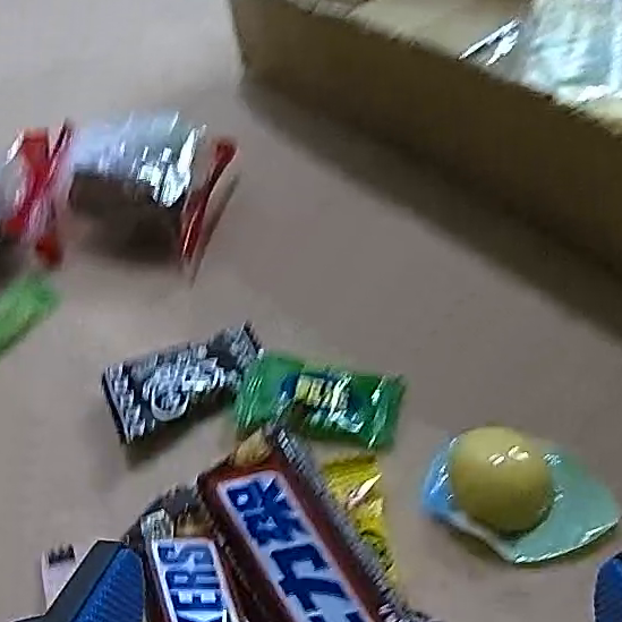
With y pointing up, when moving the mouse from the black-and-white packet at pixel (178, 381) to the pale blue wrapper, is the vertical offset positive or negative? negative
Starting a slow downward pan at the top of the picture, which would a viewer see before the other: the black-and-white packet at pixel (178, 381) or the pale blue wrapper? the black-and-white packet
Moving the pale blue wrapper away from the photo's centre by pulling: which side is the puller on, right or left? right
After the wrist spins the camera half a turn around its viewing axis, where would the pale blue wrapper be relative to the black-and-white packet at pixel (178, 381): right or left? left
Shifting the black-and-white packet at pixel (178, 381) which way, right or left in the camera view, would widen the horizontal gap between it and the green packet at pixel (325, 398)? left
